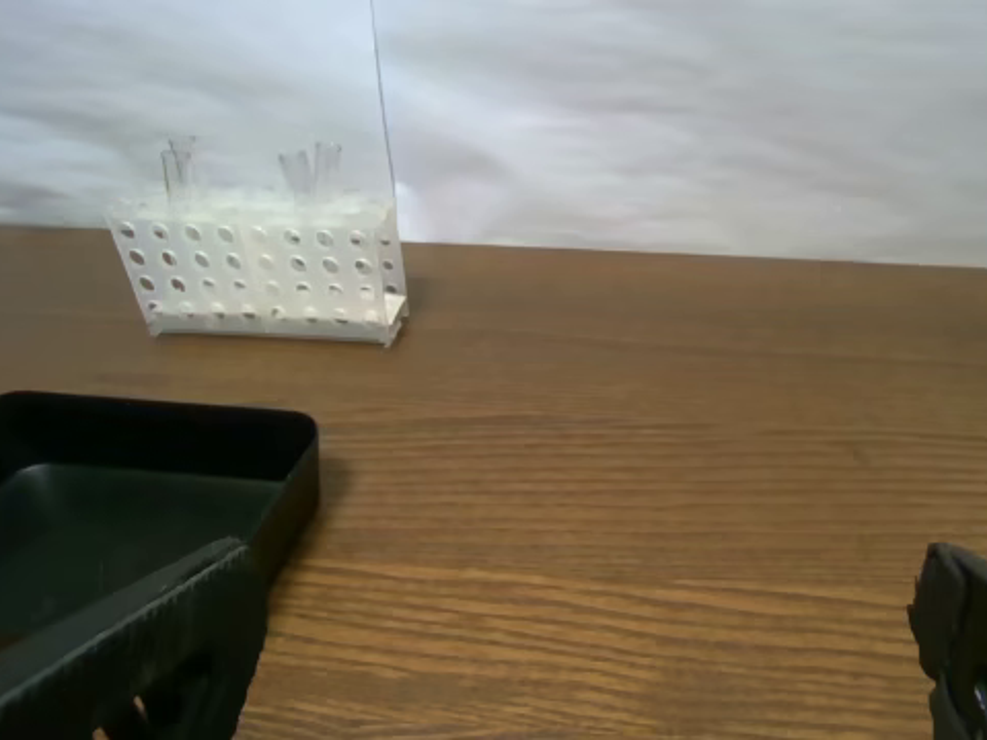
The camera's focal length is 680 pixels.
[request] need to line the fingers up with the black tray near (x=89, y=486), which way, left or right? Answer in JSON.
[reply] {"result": "left"}
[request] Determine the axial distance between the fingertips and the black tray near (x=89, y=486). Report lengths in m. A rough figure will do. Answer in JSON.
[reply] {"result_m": 0.20}
